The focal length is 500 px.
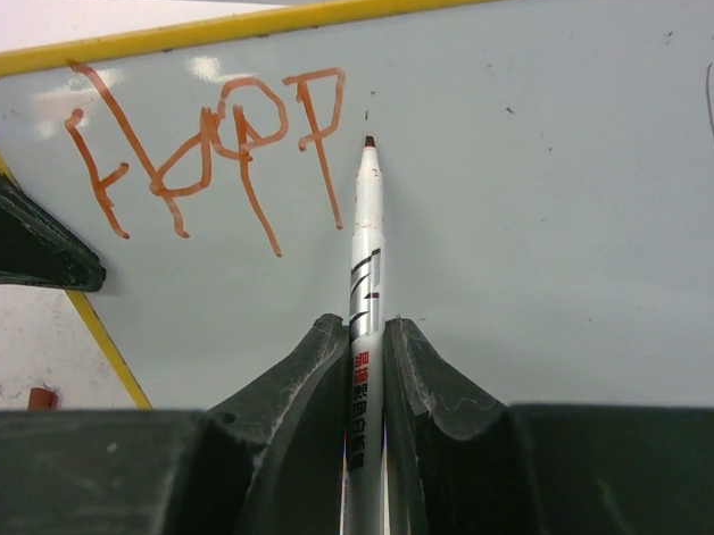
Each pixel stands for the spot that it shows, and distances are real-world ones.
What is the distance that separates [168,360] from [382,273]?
4.45 inches

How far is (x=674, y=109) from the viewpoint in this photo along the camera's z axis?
0.495 feet

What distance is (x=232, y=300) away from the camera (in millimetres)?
189

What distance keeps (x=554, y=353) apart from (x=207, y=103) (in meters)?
0.17

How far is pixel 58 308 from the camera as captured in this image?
0.35m

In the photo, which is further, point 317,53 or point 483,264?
point 483,264

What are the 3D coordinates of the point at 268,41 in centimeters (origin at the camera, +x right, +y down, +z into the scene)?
(-2.4, -6.3, 13.8)

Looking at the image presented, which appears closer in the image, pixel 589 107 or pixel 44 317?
pixel 589 107

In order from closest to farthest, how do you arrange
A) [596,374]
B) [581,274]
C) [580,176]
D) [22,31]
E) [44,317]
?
1. [580,176]
2. [581,274]
3. [596,374]
4. [44,317]
5. [22,31]

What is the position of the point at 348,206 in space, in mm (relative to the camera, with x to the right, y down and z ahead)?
(-3, -21, 167)

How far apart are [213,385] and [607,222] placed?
171 millimetres

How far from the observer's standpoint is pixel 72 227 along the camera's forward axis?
6.68 inches

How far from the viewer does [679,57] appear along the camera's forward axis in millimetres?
142

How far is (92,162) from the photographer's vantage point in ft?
0.52

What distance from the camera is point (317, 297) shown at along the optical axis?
0.621ft

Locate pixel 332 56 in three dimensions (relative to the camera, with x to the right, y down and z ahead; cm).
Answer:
(-0.7, -6.0, 14.0)

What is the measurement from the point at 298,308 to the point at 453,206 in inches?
2.79

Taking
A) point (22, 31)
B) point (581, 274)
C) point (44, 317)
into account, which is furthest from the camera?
point (22, 31)

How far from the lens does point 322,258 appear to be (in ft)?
0.59

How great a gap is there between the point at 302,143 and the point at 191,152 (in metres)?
0.04

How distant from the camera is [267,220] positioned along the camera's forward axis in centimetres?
17.0

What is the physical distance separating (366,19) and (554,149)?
72 mm
